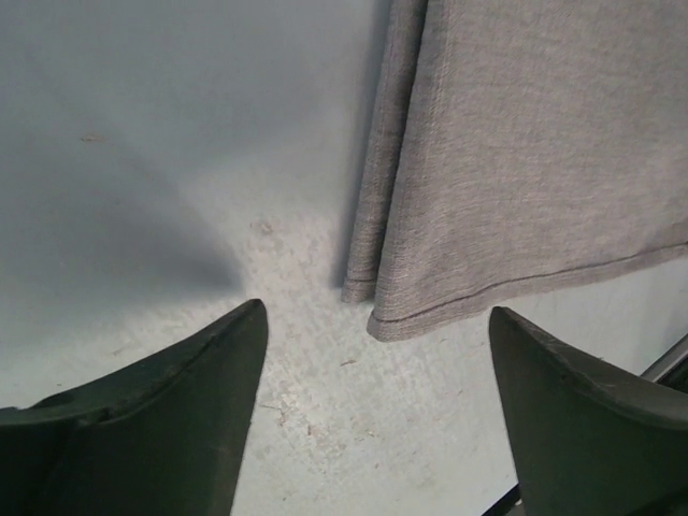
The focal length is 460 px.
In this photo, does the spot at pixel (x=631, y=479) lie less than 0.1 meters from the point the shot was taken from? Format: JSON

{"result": true}

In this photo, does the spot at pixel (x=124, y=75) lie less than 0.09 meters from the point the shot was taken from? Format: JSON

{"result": false}

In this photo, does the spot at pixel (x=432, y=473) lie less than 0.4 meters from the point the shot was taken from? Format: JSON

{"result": true}

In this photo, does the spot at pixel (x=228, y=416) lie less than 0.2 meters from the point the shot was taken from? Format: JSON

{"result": true}

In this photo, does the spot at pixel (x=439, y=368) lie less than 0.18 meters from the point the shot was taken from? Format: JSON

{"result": false}

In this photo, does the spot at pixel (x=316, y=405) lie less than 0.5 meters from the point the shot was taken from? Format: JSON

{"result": true}

